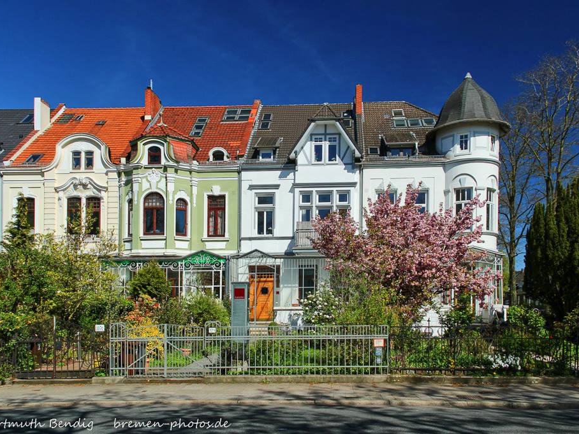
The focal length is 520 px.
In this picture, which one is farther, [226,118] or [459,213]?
[226,118]

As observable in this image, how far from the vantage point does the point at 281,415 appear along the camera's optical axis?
10.5 meters

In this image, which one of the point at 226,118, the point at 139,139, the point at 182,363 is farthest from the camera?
the point at 226,118

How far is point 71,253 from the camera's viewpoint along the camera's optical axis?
1864cm

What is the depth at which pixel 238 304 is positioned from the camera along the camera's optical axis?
1575 cm

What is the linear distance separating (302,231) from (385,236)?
737cm

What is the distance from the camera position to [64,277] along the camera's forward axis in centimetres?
1784

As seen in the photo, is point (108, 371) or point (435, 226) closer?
point (108, 371)

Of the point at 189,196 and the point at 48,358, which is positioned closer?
the point at 48,358

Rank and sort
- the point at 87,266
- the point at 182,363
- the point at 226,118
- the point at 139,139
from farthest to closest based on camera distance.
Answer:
the point at 226,118, the point at 139,139, the point at 87,266, the point at 182,363

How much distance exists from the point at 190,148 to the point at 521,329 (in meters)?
18.7

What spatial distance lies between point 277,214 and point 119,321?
11078 millimetres

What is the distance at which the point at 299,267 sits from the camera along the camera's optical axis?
82.0 feet

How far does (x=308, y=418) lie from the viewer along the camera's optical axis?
10.3 metres

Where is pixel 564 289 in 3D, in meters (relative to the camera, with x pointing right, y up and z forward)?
(9.93, -2.62, 18.71)

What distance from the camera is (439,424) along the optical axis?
9687 mm

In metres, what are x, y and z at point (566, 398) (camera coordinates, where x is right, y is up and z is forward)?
(6.29, -4.12, 11.77)

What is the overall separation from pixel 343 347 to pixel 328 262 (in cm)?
618

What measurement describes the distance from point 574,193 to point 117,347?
1692 centimetres

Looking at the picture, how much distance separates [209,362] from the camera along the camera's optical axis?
45.6 ft

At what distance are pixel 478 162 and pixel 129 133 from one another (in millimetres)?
18689

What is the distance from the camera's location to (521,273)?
228ft

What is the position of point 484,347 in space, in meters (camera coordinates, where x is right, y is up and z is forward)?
(5.27, -3.51, 13.97)
